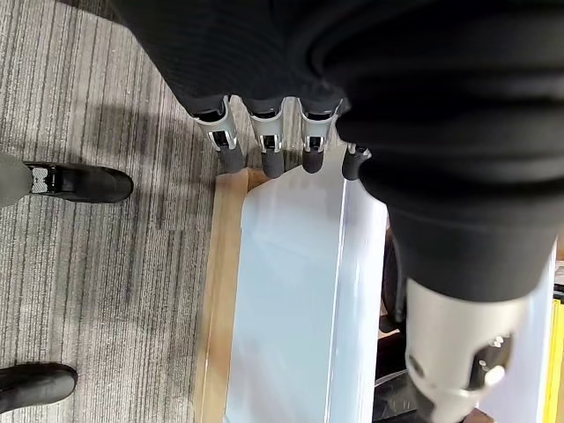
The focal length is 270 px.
(1) farther from camera: point (233, 366) or point (430, 223)?
Solution: point (233, 366)
(2) distance camera point (235, 365)
Report lengths in cm. Leave out the unit.
Solution: 40.4
(3) Checking: how far is point (141, 118) from my camera right now in cm? Leave out the unit.
Solution: 55.5
